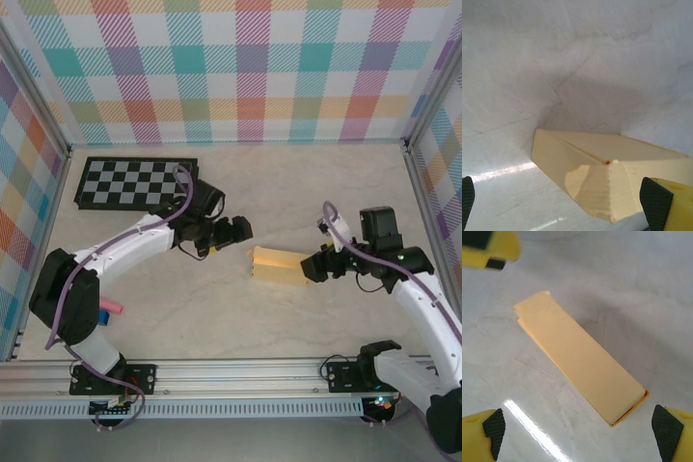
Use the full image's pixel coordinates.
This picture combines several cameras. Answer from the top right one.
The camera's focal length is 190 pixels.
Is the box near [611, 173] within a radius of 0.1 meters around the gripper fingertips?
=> yes
